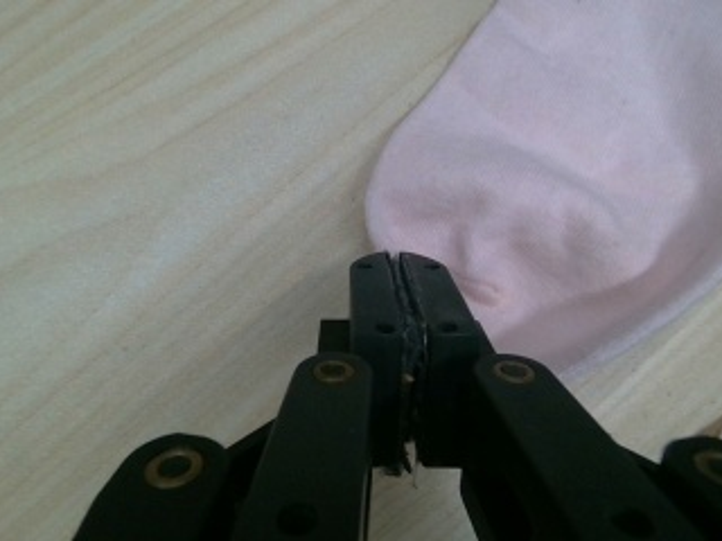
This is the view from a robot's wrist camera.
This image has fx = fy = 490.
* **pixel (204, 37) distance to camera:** 12.4 centimetres
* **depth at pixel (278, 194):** 11.8 centimetres
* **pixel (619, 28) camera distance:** 13.2 centimetres
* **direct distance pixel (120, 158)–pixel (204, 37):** 3.8 centimetres
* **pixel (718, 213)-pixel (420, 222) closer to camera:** pixel (420, 222)
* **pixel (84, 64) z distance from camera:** 12.1 centimetres
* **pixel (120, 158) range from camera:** 11.7 centimetres
